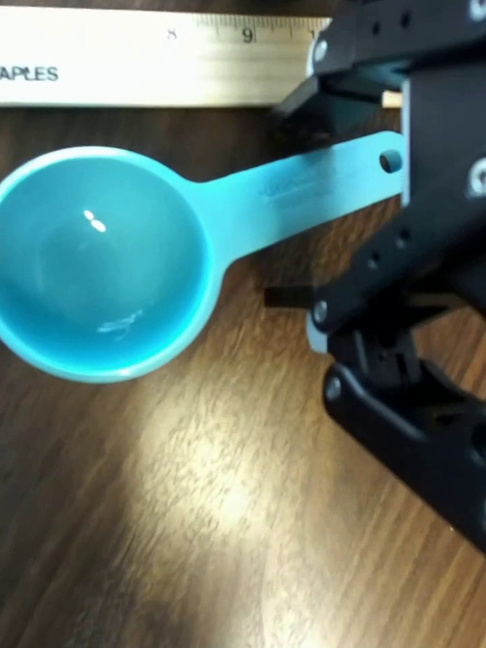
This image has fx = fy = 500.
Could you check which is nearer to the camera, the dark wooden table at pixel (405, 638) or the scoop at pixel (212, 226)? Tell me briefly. The closer one is the scoop.
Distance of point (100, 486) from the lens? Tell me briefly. 0.17 metres or so.
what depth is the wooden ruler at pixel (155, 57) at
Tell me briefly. The camera is 0.16 metres from the wooden ruler at pixel (155, 57).
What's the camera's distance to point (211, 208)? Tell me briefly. Looks like 0.14 metres.
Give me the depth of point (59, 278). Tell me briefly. The camera is 0.15 metres from point (59, 278).
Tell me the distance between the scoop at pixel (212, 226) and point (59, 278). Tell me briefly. Best guess: 0.05 metres.
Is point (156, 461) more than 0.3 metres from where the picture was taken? No.
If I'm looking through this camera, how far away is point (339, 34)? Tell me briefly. I'd say 0.12 metres.
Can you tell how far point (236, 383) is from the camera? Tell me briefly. Roughly 0.17 metres.
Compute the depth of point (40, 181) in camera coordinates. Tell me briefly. Close to 0.13 metres.
